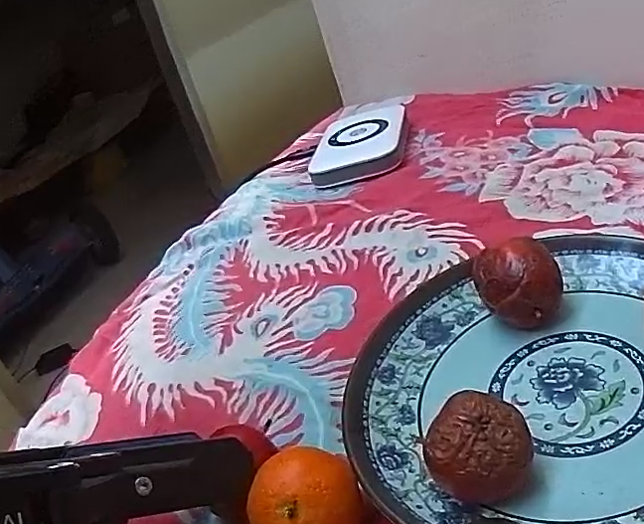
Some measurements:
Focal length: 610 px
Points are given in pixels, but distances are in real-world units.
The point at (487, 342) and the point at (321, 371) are 6.8 cm apart.
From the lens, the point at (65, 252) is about 180.3 cm away.
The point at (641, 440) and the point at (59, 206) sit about 290.9 cm from each other.
